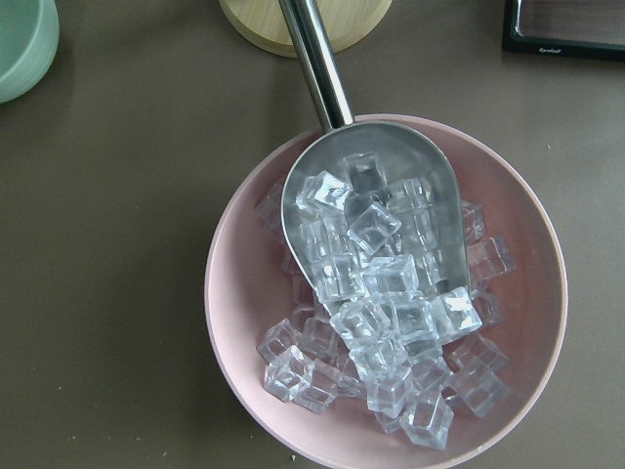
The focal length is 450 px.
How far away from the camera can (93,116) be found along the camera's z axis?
1.217ft

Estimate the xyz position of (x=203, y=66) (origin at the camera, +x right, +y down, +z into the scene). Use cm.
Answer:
(-9.0, -13.6, 36.9)

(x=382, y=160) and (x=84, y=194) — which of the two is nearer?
(x=382, y=160)

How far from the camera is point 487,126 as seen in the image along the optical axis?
0.351 metres

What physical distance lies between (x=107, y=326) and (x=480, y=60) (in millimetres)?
361

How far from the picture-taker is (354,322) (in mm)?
254

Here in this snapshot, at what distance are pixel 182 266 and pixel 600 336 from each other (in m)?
0.319

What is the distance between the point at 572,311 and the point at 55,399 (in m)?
0.401

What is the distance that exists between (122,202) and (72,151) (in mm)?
61

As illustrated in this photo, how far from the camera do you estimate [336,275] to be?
256mm

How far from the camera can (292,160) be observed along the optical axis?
271 mm

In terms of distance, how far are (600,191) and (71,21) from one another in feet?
1.470

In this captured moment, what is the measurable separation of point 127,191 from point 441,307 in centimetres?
26.0

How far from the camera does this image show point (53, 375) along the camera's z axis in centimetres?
35.4

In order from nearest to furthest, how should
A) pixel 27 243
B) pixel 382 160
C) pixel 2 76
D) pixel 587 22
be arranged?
1. pixel 382 160
2. pixel 2 76
3. pixel 587 22
4. pixel 27 243

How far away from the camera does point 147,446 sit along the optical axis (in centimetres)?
34.4

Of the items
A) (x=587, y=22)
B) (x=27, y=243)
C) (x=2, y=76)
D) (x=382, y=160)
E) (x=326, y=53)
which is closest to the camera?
(x=326, y=53)

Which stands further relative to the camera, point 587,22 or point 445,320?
point 587,22

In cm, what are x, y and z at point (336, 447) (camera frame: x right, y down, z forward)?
(1.3, 12.3, 25.8)

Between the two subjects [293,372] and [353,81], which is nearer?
[293,372]

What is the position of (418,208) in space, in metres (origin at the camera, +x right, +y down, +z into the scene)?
(0.060, -0.014, 0.260)

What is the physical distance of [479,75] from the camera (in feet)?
1.163

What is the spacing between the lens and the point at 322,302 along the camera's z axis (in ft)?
0.843
